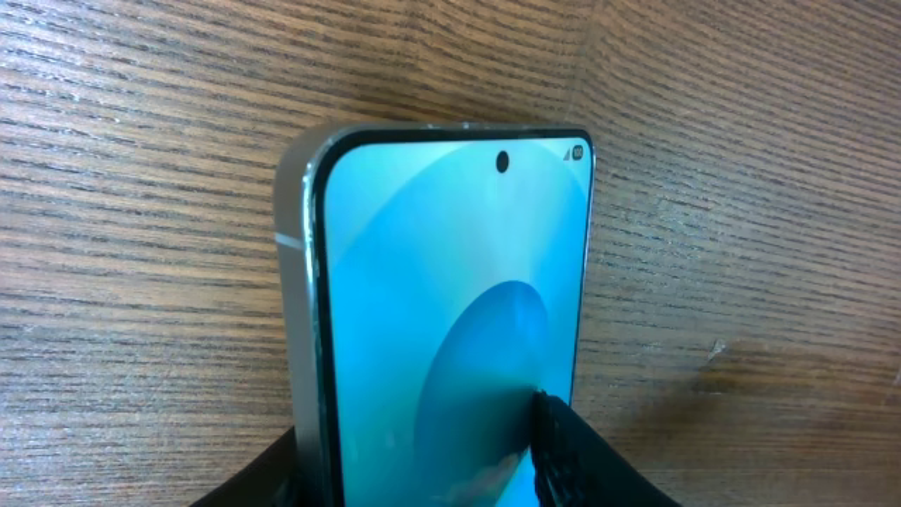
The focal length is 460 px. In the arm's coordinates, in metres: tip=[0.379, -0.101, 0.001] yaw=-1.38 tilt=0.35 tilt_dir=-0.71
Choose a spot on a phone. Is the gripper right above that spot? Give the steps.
Phone: at (432, 213)
Going straight down, the gripper lands at: (446, 416)
Error right in the picture ~ -0.007 m
Error up in the picture ~ 0.045 m
Picture right, in the arm's axes = (cos(yaw), sin(yaw)) = (cos(-1.38), sin(-1.38)) = (0.190, -0.982)
Picture up, in the arm's axes = (-sin(yaw), cos(yaw)) = (0.982, 0.190)
Move = error right * picture right + error up * picture up = -0.007 * (0.190, -0.982) + 0.045 * (0.982, 0.190) = (0.043, 0.015) m
Target = tip + move = (0.379, -0.101) + (0.043, 0.015) = (0.422, -0.086) m
Distance to move = sqrt(0.043**2 + 0.015**2) = 0.046 m
Lined up (within 0.02 m)? 0.046 >= 0.02, so no
